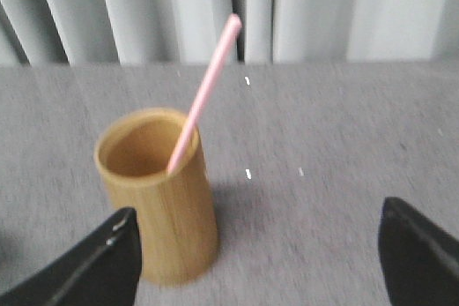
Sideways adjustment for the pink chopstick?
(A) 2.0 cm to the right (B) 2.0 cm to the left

(B)

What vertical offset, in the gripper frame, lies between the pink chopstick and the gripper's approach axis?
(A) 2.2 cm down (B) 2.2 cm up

(B)

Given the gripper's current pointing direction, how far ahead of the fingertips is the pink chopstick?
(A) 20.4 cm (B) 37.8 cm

(A)

